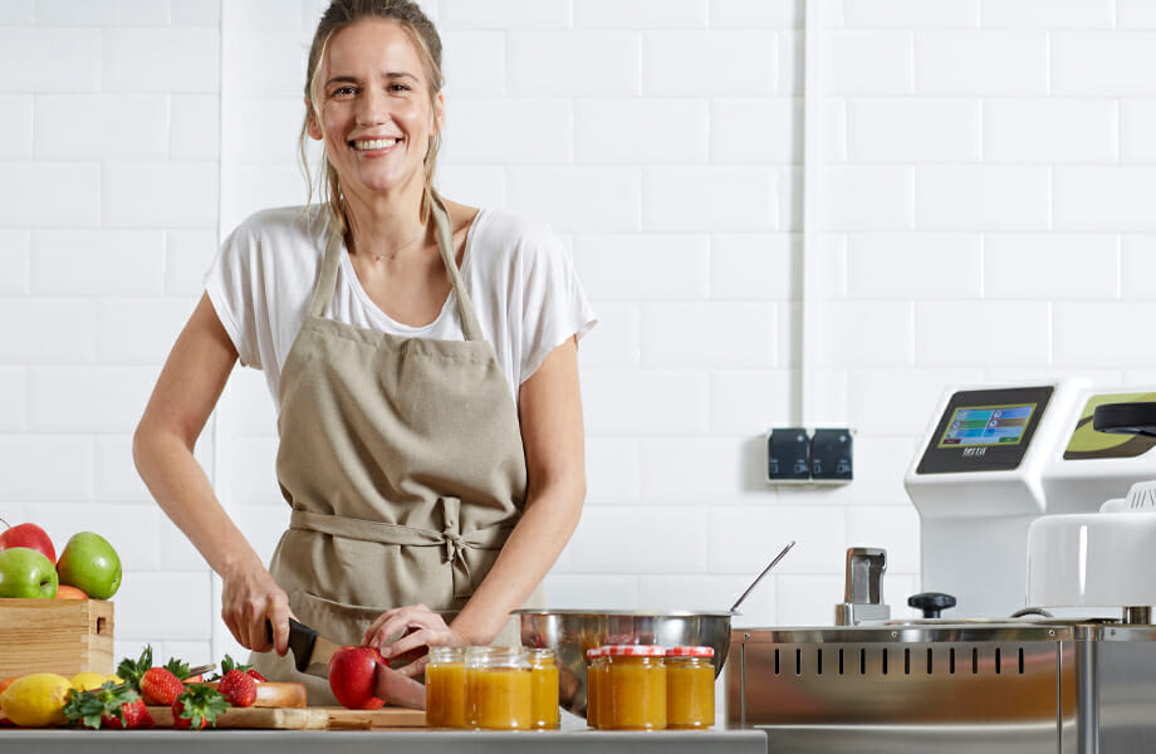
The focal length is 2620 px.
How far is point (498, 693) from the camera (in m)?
2.363
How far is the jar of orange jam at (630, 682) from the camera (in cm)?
238.2
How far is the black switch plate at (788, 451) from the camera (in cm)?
382.1
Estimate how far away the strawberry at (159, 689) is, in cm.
246.2
